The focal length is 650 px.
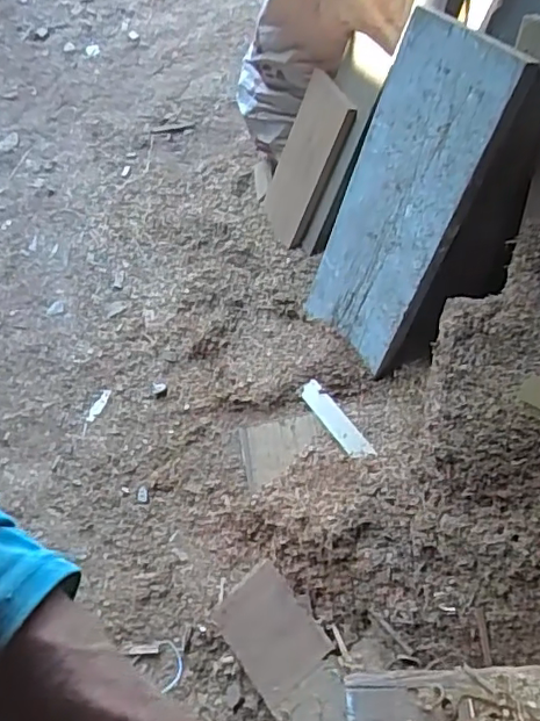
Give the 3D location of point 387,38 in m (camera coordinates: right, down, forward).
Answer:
(0.275, -0.754, 1.505)

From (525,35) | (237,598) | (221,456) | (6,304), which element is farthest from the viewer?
(6,304)

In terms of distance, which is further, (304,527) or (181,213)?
(181,213)

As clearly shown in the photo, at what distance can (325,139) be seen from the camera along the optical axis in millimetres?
1489

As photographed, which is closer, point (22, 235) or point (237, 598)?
point (237, 598)

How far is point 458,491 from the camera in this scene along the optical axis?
104.8cm

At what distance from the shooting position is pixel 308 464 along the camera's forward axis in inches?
49.60

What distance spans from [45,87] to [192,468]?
1.40 metres

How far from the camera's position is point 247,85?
1624 millimetres

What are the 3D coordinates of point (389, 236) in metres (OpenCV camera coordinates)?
(0.227, -0.236, 1.227)

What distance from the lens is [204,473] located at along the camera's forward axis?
130.7 cm

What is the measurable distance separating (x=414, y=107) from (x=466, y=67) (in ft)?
0.40

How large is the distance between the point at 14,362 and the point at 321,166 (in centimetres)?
83.9

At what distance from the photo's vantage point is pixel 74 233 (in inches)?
66.90

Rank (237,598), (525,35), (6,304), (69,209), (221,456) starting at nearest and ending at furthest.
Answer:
1. (525,35)
2. (237,598)
3. (221,456)
4. (6,304)
5. (69,209)

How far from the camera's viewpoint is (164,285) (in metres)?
1.58

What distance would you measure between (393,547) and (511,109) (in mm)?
739

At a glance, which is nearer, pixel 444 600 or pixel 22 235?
pixel 444 600

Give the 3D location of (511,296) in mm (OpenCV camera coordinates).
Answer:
(405, -107, 1079)

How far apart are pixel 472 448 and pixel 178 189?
1.10 meters

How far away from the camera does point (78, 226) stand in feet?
5.62

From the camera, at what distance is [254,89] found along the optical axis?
161.5 centimetres

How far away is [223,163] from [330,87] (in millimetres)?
449
